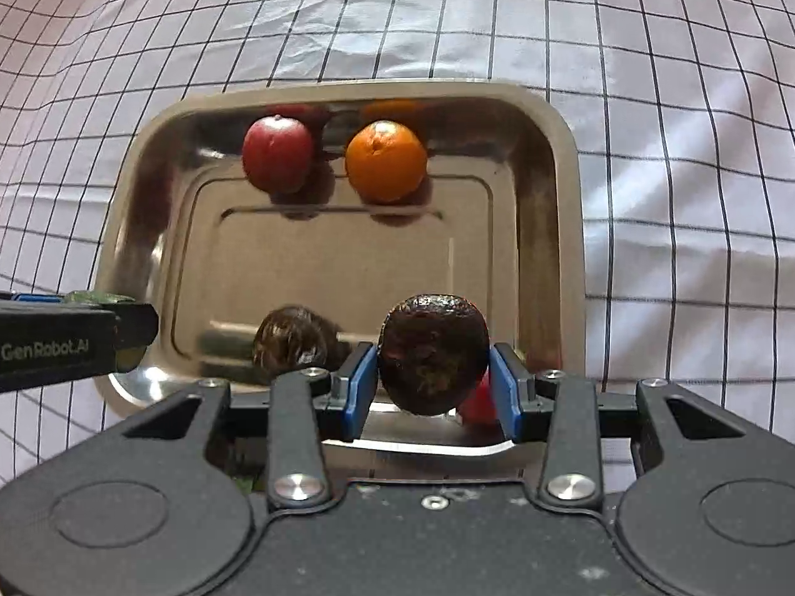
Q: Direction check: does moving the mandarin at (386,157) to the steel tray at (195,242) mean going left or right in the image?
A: left
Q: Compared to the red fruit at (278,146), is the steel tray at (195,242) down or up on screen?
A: down
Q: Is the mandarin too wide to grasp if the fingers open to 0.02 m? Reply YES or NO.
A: YES
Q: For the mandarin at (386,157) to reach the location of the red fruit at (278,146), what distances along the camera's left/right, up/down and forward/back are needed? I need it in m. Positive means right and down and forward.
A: -0.057, -0.008, +0.004
